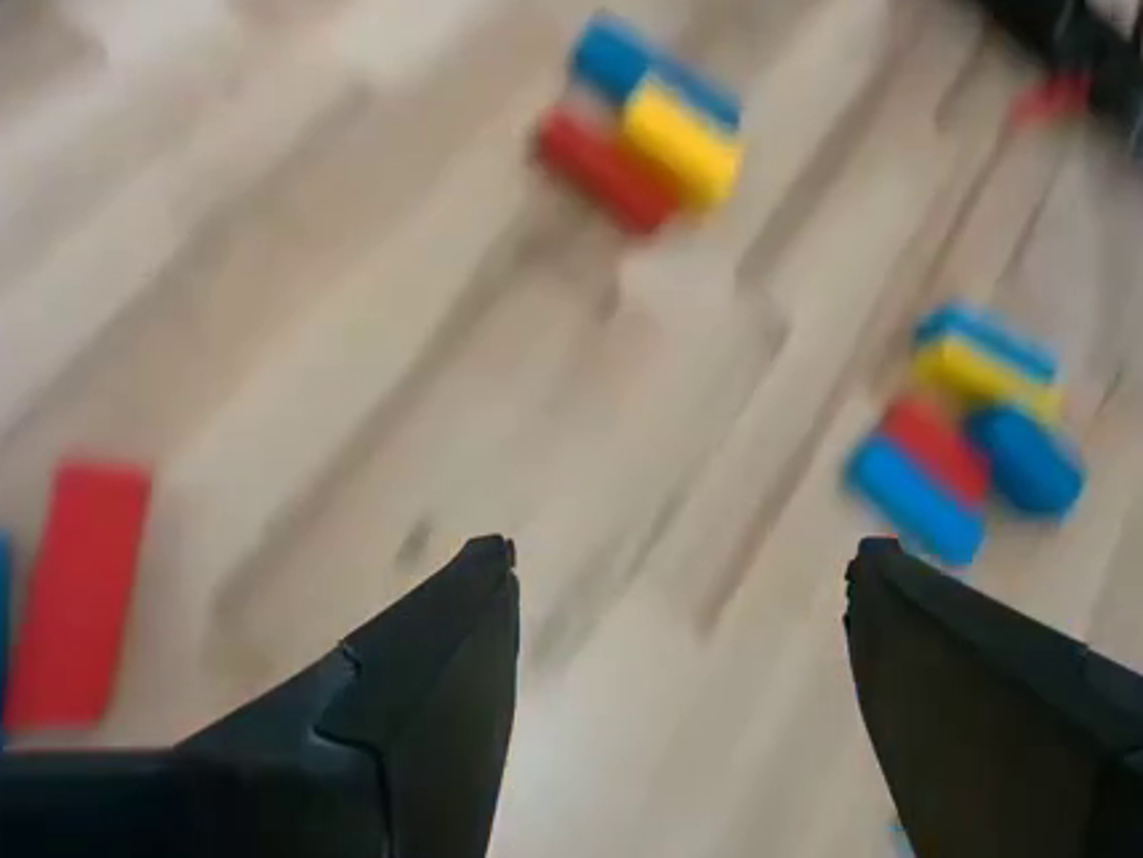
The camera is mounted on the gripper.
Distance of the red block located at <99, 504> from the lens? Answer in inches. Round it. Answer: Roughly 12 in
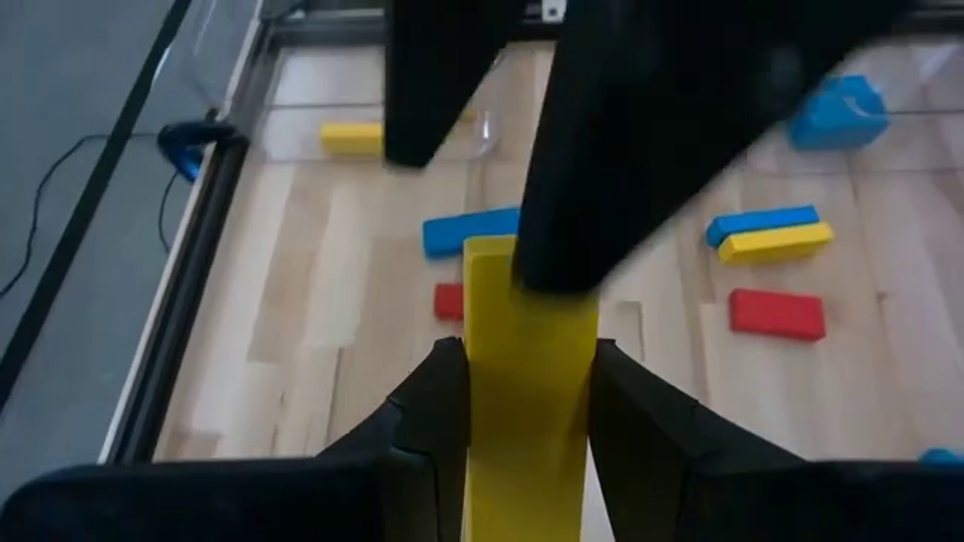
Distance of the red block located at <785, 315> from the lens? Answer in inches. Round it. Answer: Roughly 14 in
